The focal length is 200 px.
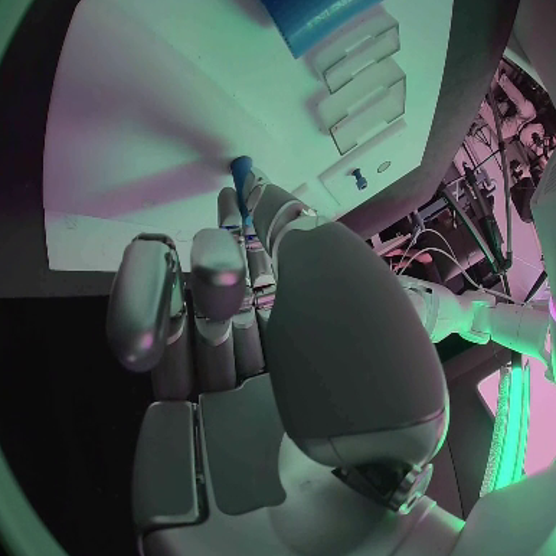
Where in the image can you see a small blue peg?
(242, 172)

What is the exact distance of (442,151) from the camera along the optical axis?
256 mm

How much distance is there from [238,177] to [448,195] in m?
0.767

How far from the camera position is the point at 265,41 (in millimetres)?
70

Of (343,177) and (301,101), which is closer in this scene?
(301,101)

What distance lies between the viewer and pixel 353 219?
1.313ft

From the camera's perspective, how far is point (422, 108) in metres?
0.143

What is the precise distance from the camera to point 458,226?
3.500 feet

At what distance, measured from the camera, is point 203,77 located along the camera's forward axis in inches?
3.07

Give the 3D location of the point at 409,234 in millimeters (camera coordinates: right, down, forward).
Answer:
(1090, -276, 1352)

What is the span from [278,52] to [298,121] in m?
0.054

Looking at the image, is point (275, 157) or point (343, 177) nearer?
point (275, 157)

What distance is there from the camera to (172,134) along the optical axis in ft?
0.330

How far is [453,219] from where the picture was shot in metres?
1.096

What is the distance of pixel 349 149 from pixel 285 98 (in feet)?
0.228

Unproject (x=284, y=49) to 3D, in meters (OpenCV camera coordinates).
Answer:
(0.001, -0.100, 0.077)

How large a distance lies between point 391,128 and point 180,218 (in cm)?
23.5

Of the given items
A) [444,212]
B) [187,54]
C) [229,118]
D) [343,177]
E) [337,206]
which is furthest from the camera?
[444,212]
